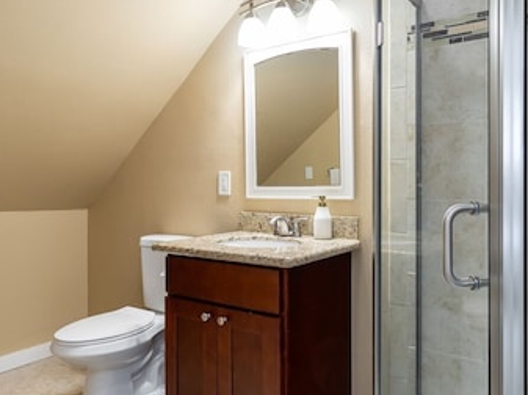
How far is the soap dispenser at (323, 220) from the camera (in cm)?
190.7
